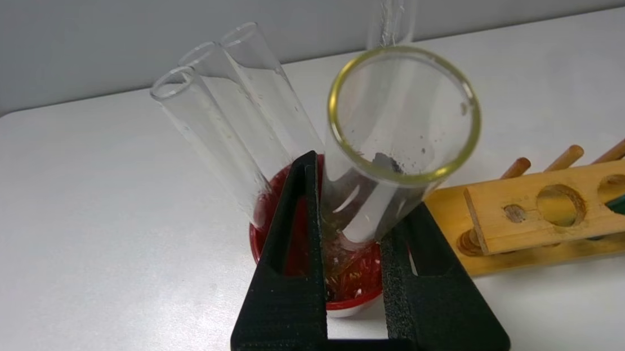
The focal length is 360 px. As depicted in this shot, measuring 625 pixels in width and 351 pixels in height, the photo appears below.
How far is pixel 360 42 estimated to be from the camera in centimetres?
34.1

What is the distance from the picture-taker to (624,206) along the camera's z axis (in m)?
0.181

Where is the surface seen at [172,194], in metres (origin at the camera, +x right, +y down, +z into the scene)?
(-0.119, 0.016, 0.307)

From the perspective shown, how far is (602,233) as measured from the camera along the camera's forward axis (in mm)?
171

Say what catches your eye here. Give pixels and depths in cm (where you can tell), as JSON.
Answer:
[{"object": "wooden rack", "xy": [565, 201], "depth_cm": 18.2}, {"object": "dark red cup", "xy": [351, 291]}]

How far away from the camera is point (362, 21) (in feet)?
1.044

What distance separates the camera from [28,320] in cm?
27.5

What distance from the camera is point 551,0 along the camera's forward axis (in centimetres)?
32.1

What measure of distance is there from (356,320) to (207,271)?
0.116 m

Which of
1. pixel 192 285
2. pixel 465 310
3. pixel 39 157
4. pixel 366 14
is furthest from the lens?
pixel 39 157

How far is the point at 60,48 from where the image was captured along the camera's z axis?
1.011 feet

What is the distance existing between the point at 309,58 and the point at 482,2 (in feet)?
0.526

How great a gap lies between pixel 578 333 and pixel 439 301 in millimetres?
224

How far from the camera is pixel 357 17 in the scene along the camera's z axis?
12.41 inches

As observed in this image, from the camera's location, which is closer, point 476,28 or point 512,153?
point 512,153

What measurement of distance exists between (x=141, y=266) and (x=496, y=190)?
25.6 cm

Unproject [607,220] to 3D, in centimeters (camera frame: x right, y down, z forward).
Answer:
(14.1, 2.2, 17.1)

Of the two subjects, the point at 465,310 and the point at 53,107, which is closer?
the point at 465,310
